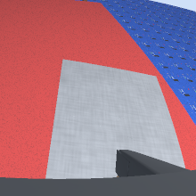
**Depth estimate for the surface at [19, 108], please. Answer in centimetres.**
39.6

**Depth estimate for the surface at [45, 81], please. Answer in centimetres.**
47.0

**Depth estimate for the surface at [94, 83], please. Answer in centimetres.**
50.4

